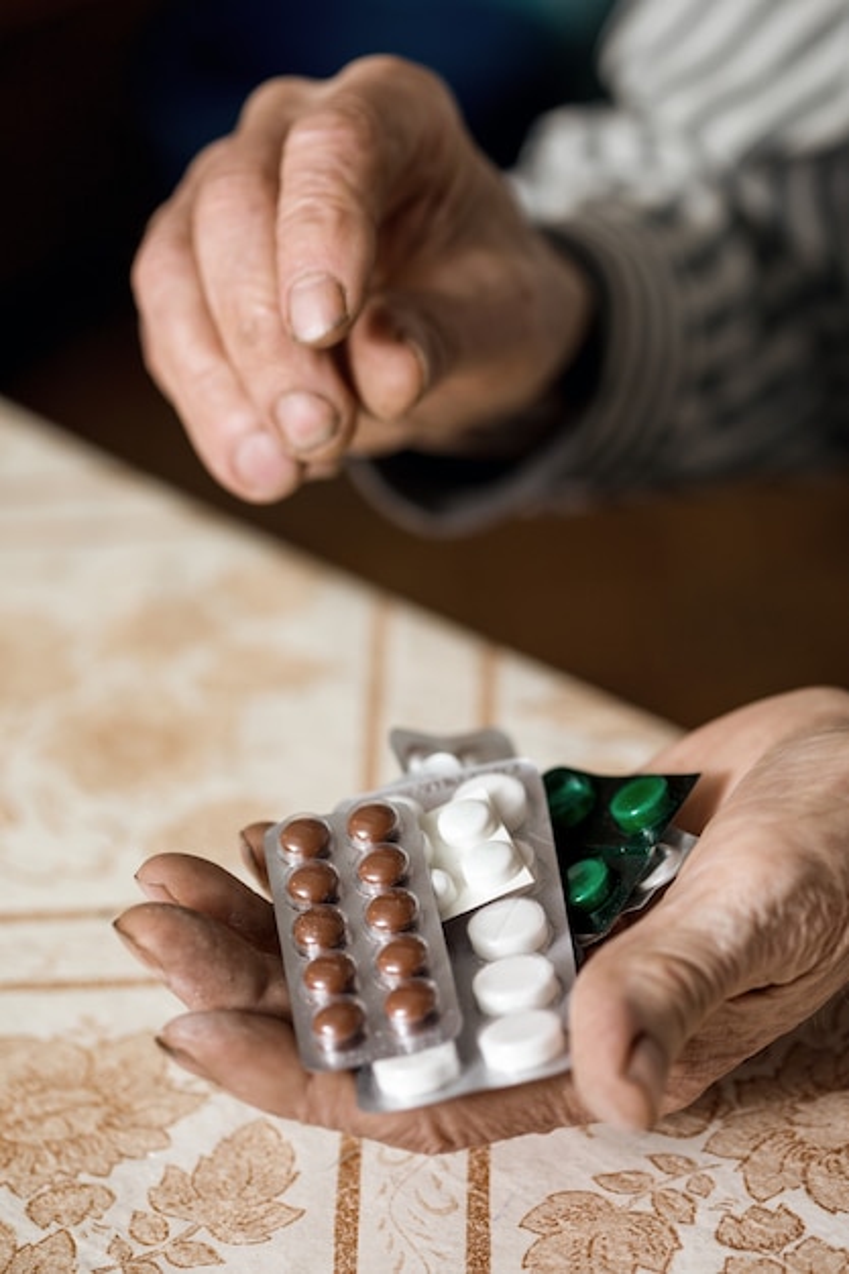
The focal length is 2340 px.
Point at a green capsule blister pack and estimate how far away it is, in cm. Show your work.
Location: (611, 841)
Edges: (583, 945), (632, 776)
Span in pixels = √((632 − 583)² + (945 − 776)²) = 176 px
Physical span ≈ 4.0 cm
Distance = focal length × physical span ÷ span in pixels = 2340 × 4.0 ÷ 176 = 53.2 cm
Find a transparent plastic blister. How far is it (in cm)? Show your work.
Location: (493, 949)
Edges: (473, 1091), (514, 758)
Span in pixels = √((514 − 473)² + (1091 − 758)²) = 336 px
Physical span ≈ 7.1 cm
Distance = focal length × physical span ÷ span in pixels = 2340 × 7.1 ÷ 336 = 49.4 cm
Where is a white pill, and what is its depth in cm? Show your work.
Location: (418, 1071)
Edges: (375, 1081), (459, 1061)
Span in pixels = √((459 − 375)² + (1081 − 1061)²) = 86 px
Physical span ≈ 1.7 cm
Distance = focal length × physical span ÷ span in pixels = 2340 × 1.7 ÷ 86 = 46.3 cm
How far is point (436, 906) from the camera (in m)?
0.51
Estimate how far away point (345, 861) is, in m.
0.52
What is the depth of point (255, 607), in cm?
74.4
